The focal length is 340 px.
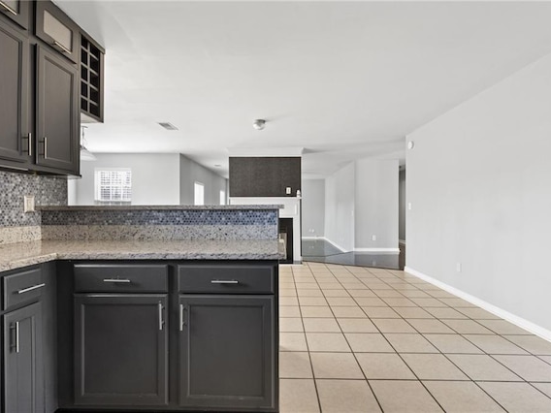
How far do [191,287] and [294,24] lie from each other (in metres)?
1.87

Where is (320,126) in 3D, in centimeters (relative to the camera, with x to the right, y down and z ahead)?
(69, -122, 528)

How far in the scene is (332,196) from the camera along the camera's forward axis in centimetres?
1184

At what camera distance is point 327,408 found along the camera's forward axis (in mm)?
1973

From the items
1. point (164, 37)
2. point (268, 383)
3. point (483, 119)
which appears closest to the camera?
point (268, 383)

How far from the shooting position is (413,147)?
5702 mm

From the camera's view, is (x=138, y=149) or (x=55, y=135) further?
(x=138, y=149)

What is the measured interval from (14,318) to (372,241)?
324 inches

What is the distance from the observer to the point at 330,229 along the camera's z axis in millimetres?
12047

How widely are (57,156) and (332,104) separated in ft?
10.2

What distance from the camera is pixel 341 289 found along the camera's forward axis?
187 inches

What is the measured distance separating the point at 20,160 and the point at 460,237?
4508mm

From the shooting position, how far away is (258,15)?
7.47 feet

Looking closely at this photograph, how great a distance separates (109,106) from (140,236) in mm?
2669

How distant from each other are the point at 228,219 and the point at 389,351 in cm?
166

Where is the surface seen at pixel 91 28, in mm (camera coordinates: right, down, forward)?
(-1274, -1232, 2354)

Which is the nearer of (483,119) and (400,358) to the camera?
(400,358)

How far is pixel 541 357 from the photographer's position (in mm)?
2641

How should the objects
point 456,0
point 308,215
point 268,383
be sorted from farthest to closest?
point 308,215
point 456,0
point 268,383

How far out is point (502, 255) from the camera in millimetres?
3578

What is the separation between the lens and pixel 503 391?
2174 millimetres

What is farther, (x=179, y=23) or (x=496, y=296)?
(x=496, y=296)

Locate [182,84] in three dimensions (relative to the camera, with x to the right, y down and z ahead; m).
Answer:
(-0.96, -1.25, 3.52)
